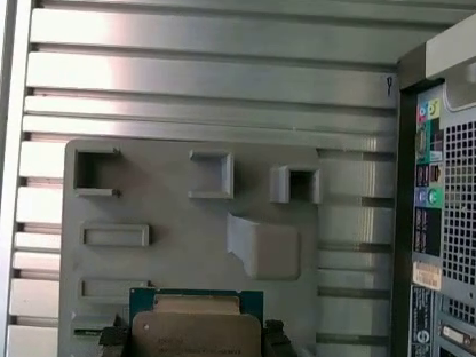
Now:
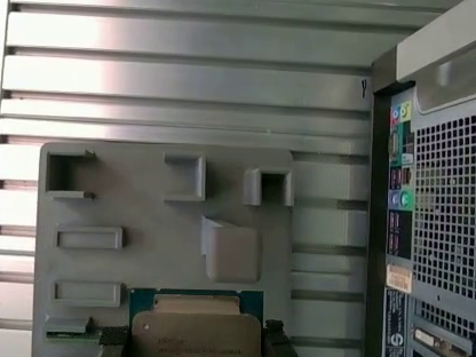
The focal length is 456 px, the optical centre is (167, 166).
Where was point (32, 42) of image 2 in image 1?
[56, 39]
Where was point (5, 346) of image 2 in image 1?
[30, 343]
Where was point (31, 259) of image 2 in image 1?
[56, 256]
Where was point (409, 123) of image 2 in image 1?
[437, 120]
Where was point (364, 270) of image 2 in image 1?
[390, 267]
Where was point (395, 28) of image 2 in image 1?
[420, 25]
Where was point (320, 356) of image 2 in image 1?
[346, 353]
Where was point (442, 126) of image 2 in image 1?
[474, 123]
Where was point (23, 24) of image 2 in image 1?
[47, 21]
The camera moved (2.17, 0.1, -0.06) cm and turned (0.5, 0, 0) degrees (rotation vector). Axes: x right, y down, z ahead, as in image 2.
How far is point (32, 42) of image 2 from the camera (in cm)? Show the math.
In image 1: (56, 39)
Lens distortion: small
With the camera's turn undone = (56, 39) rotated by (-0.5, 0, 0) degrees = (56, 43)
Disparity in x = 56 - 32 = 24 px
Pixels from centre = 56 - 167 = -111 px
Depth = (focal length * move right - pixels from centre * move ahead) / disparity = (456 * 2.17 - (-111) * (-0.06)) / 24 = (989.52 - 6.66) / 24 = 982.86 / 24 = 41.0 cm
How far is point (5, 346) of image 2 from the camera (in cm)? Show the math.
In image 1: (30, 343)
Lens distortion: small
With the camera's turn undone = (30, 343) rotated by (-0.5, 0, 0) degrees = (30, 348)
Disparity in x = 30 - 5 = 25 px
Pixels from centre = 30 - 167 = -137 px
Depth = (focal length * move right - pixels from centre * move ahead) / disparity = (456 * 2.17 - (-137) * (-0.06)) / 25 = (989.52 - 8.22) / 25 = 981.3 / 25 = 39.3 cm
